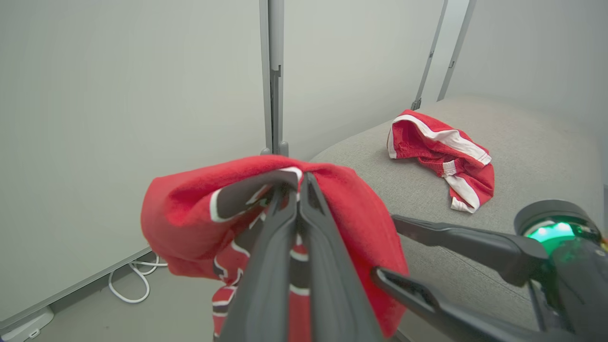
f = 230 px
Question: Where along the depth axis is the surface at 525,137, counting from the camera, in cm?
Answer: I'd estimate 61.3 cm.

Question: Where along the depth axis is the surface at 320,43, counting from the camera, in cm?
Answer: I'd estimate 74.5 cm.

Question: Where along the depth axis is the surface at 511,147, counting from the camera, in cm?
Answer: I'd estimate 55.8 cm.

